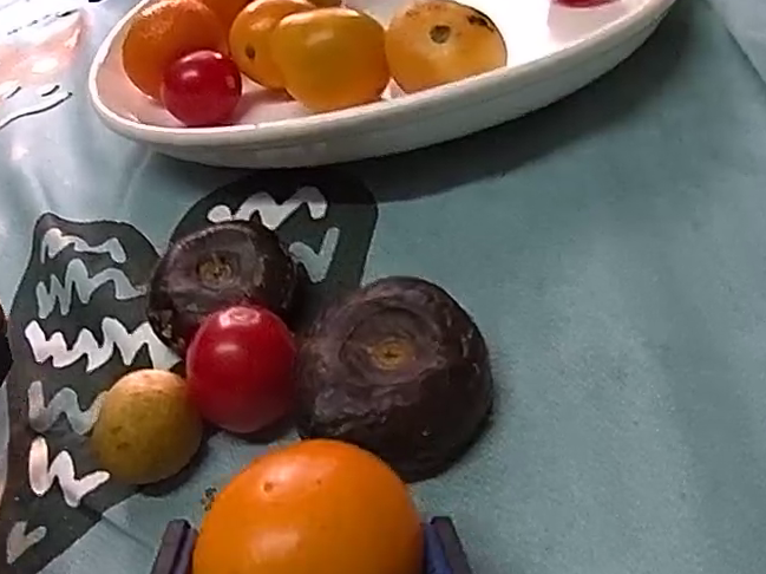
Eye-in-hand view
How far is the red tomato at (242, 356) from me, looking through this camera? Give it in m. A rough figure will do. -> roughly 0.16 metres
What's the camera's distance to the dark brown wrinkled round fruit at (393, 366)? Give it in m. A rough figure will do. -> roughly 0.15 metres
